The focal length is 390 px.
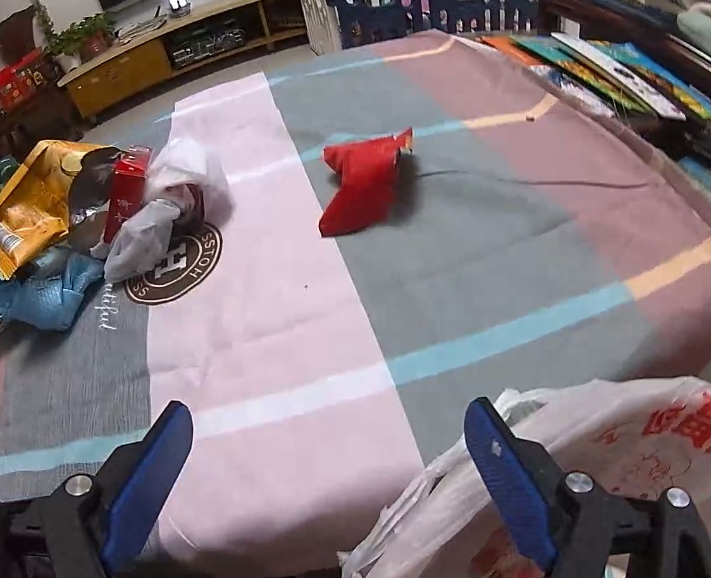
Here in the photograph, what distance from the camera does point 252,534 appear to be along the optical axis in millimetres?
145

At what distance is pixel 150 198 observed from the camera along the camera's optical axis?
236mm

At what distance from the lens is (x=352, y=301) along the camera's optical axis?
21.5 cm

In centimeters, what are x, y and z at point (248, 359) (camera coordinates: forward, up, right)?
(19.9, -3.7, -5.7)

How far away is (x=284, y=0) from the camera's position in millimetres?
1744

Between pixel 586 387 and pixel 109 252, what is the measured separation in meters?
0.32

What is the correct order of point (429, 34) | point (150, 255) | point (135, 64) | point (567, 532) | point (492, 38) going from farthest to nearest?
point (135, 64) > point (429, 34) > point (492, 38) > point (150, 255) > point (567, 532)

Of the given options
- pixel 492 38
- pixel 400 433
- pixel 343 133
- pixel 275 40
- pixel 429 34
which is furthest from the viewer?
pixel 275 40

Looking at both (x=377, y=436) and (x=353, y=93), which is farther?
(x=353, y=93)

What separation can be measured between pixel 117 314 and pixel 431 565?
0.24m

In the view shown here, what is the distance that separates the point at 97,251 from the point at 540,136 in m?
0.38

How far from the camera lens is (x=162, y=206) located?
0.23 m

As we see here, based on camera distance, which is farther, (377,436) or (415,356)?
(415,356)

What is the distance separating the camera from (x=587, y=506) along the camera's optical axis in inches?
2.39

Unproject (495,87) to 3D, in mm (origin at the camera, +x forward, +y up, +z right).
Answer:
(362, 217, 154)

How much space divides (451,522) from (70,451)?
21.0 cm

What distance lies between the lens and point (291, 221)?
0.862ft

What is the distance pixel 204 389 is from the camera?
0.19 metres

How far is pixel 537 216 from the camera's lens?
23.7cm

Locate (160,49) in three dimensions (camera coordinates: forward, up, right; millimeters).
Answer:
(1620, 1318, -1029)

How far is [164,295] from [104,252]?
2.94 inches

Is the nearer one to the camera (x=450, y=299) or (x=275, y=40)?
(x=450, y=299)

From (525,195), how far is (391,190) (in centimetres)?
9.7
